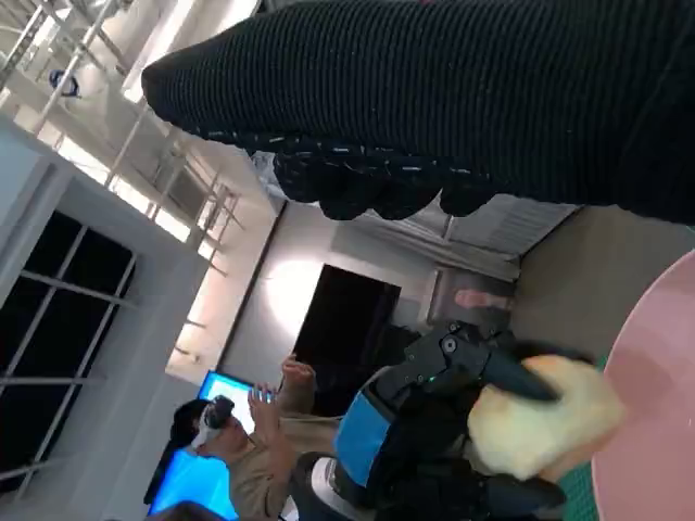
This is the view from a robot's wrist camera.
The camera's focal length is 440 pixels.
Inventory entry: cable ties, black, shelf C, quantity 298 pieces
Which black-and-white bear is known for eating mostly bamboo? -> The giant panda
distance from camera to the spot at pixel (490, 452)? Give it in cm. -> 18.1
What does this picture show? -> A tilted indoor view shows a black robotic hand holding a pale, bread-like item near a pink rounded object, with a person wearing a headset in the background.
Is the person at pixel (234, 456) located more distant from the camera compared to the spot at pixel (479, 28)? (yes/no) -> Yes
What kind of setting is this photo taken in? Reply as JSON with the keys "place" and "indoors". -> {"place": "large room with white walls and metal railings", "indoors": true}
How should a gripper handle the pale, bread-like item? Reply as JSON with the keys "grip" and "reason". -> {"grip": "gentle, with light even pressure", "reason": "it looks soft and could be squashed or torn"}
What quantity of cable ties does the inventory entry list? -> 298 pieces
